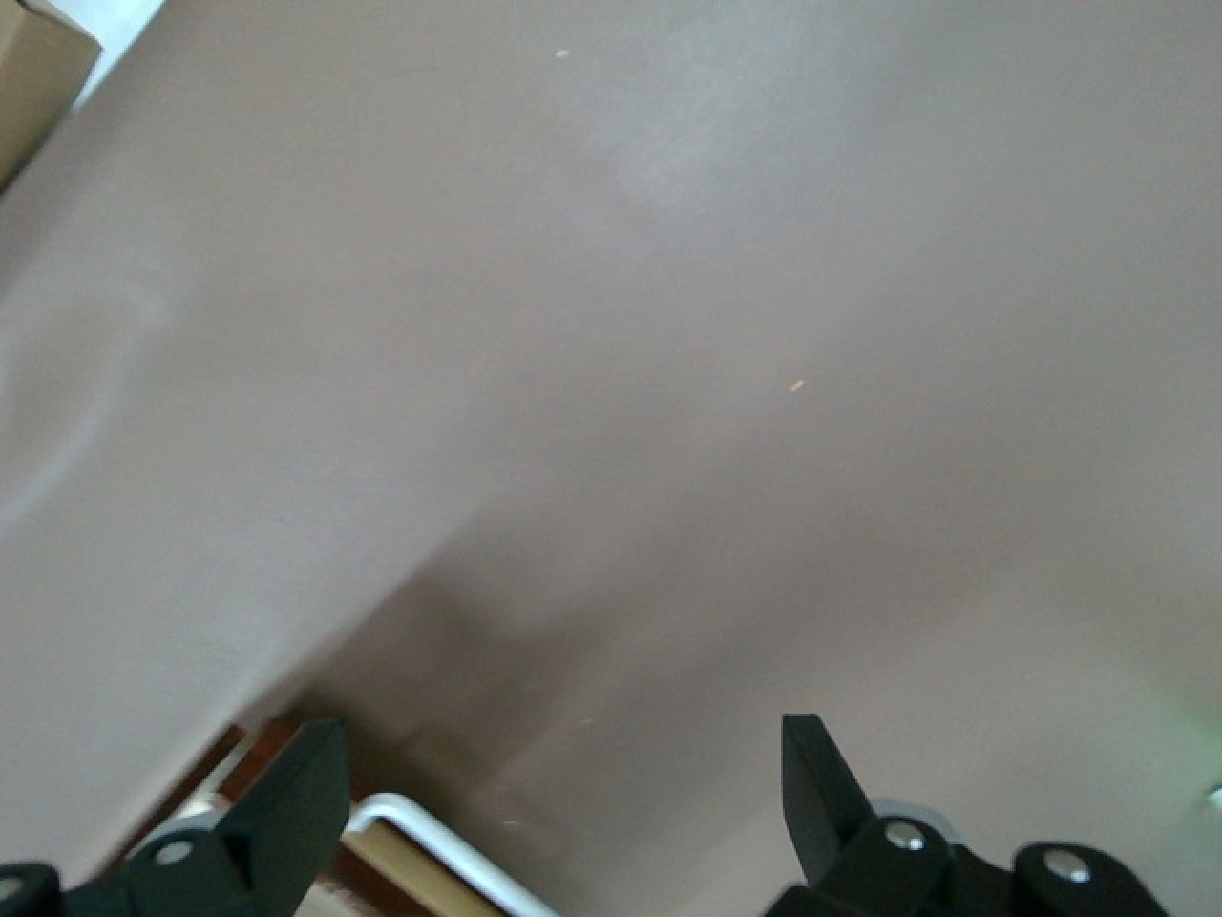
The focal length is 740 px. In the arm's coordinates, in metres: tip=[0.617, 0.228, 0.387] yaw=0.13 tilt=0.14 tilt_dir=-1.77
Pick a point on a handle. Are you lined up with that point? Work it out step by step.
Handle: at (449, 854)
Spot straight below the gripper: (618, 413)
Offset right in the picture ~ -0.103 m
Offset up in the picture ~ -0.249 m
Picture right, in the arm's axes = (cos(yaw), sin(yaw)) = (cos(0.13), sin(0.13)) = (0.992, 0.130)
Picture up, in the arm's axes = (-sin(yaw), cos(yaw)) = (-0.130, 0.992)
Move = offset right * picture right + offset up * picture up = -0.103 * (0.992, 0.130) + (-0.249) * (-0.130, 0.992) = (-0.070, -0.260) m
New position = tip + move = (0.617, 0.228) + (-0.070, -0.260) = (0.547, -0.032) m
Length of the move = sqrt((-0.070)**2 + (-0.260)**2) = 0.269 m
Lined up (within 0.02 m)? 0.269 >= 0.02, so no
